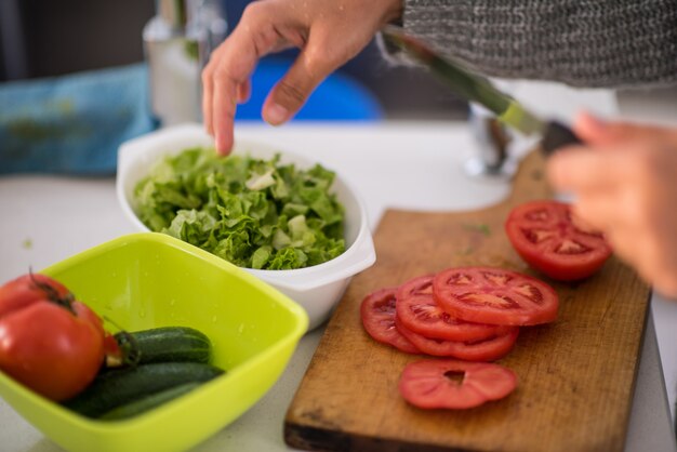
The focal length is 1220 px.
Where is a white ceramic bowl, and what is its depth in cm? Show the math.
Location: (289, 282)
Edges: (127, 142), (358, 271)
Apparent span = √((358 − 127)² + (271 − 142)²) = 265 px
Physical span ≈ 19.6 cm
Depth = focal length × physical span / apparent span = 1220 × 19.6 / 265 = 90.2 cm
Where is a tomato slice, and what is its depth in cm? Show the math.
Location: (462, 347)
Edges: (397, 329), (512, 348)
Apparent span = √((512 − 397)² + (348 − 329)²) = 117 px
Physical span ≈ 8.0 cm
Depth = focal length × physical span / apparent span = 1220 × 8.0 / 117 = 83.4 cm
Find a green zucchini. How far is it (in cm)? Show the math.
Location: (136, 384)
Edges: (64, 404), (221, 369)
Apparent span = √((221 − 64)² + (404 − 369)²) = 161 px
Physical span ≈ 10.0 cm
Depth = focal length × physical span / apparent span = 1220 × 10.0 / 161 = 75.8 cm
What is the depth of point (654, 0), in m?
0.990
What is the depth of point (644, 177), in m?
0.708
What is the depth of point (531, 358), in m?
0.850
